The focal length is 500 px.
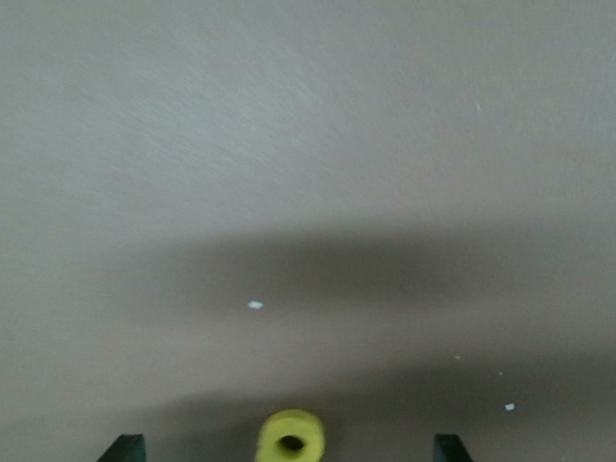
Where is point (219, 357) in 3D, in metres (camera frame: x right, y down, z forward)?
(-0.035, 0.050, 0.195)

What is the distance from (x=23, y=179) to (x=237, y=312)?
0.093m

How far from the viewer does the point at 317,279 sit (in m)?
0.193

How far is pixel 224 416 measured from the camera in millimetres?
197

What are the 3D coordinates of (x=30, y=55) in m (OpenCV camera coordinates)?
(-0.100, -0.063, 0.184)

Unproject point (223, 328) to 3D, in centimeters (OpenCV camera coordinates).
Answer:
(-3.3, 3.8, 19.4)

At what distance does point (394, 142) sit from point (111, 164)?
0.106 m

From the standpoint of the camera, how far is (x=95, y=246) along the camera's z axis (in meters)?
0.190

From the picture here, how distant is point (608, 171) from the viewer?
0.191m

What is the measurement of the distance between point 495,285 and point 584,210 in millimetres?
45

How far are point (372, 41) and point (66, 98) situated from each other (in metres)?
0.113

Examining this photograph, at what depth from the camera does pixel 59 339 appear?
19.2 centimetres

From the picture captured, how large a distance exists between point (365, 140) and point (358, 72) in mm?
25

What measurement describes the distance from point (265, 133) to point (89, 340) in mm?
105

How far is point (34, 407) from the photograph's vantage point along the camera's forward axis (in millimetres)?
194

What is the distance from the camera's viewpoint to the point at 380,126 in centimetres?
18.8

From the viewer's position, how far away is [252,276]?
0.192 meters

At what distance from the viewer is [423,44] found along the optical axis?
0.186 metres
